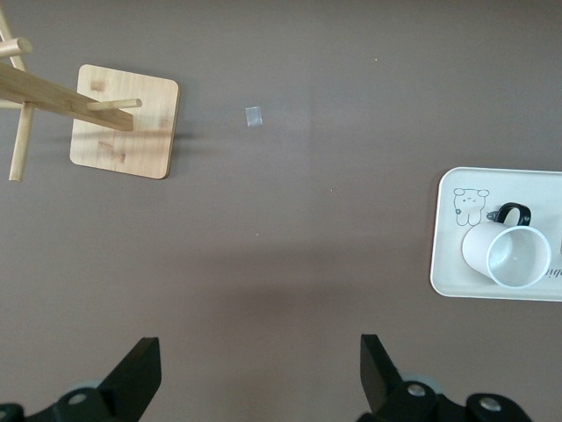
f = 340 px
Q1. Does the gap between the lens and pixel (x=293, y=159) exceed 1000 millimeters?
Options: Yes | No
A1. No

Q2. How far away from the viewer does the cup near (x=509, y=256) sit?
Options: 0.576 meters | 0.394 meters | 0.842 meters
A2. 0.576 meters

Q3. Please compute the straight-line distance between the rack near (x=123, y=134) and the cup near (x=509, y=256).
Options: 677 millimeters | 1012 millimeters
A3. 677 millimeters

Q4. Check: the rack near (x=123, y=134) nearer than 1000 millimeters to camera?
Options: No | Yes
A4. Yes

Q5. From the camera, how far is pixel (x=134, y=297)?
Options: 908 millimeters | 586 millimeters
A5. 586 millimeters

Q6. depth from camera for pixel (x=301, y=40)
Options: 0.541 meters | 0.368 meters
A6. 0.541 meters

